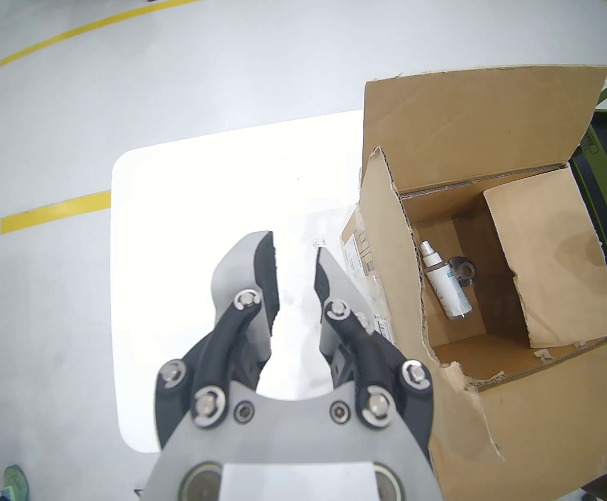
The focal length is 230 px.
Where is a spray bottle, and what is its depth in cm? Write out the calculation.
Position in the image: (446, 282)
Edge pixels: (423, 241), (462, 317)
Size in pixels = √((462 - 423)² + (317 - 241)²) = 85 px
Real size ≈ 13.9 cm
Depth = focal length · real size / size in pixels = 230 · 13.9 / 85 = 37.6 cm
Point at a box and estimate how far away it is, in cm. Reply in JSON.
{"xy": [474, 118], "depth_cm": 22.1}
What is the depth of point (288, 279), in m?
0.421
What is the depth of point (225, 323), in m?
0.075
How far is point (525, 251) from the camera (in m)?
0.262
